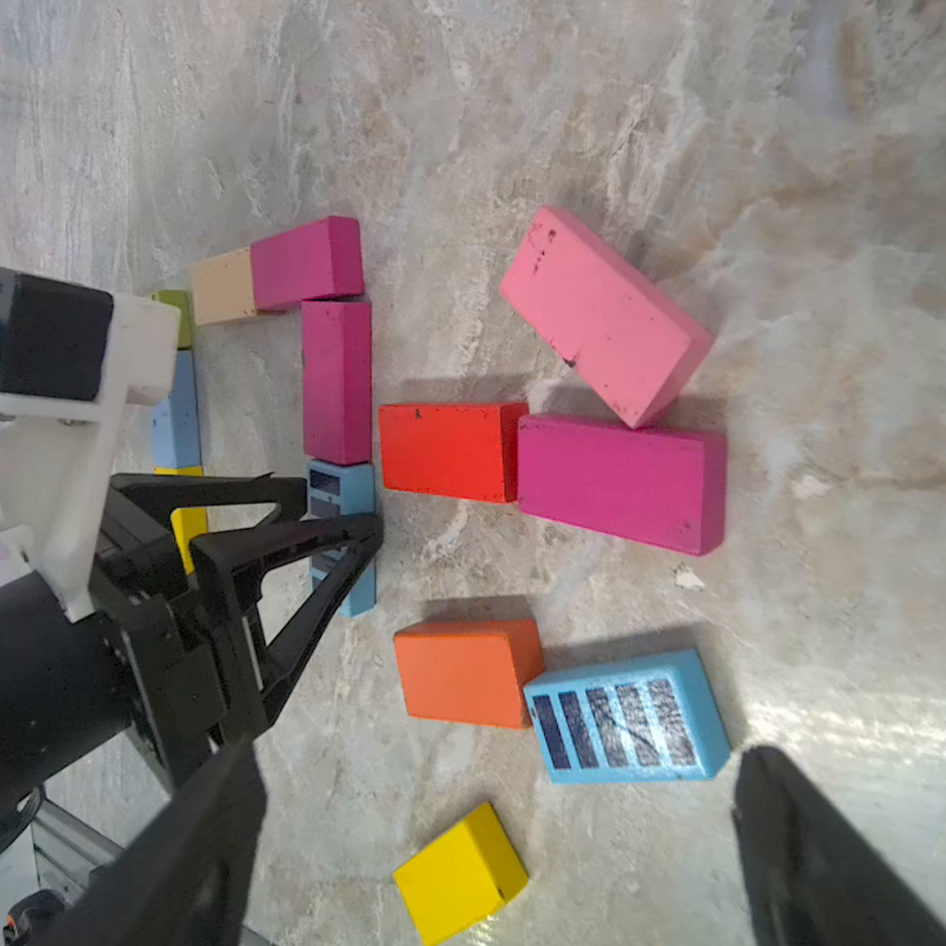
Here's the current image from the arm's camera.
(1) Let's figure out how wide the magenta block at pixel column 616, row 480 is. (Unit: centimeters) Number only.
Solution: 2.8
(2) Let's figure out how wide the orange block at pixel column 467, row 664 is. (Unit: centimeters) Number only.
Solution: 3.3
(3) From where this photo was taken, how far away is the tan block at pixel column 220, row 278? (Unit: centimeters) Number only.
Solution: 32.8
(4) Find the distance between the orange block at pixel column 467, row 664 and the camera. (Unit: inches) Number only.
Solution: 9.3
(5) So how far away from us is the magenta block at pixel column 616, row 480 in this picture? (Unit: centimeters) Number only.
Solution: 19.0
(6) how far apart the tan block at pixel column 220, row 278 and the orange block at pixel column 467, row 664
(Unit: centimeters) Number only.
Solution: 20.9
